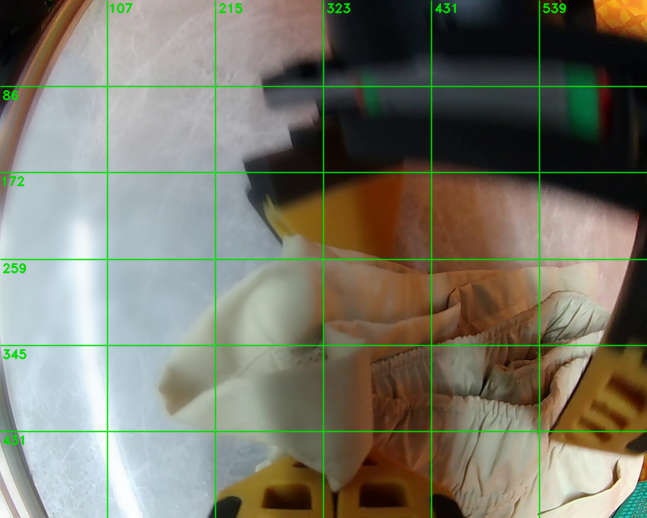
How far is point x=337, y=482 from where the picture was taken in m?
0.064 m

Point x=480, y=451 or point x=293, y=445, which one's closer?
point x=293, y=445

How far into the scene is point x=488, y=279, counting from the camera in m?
0.173 m

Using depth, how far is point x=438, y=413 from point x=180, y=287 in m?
0.119 m

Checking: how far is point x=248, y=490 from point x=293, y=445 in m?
0.015 m

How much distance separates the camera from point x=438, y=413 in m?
0.125 m

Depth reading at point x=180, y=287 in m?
0.133 m

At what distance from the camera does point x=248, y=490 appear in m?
0.061 m

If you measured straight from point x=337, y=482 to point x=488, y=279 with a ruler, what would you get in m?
0.146 m

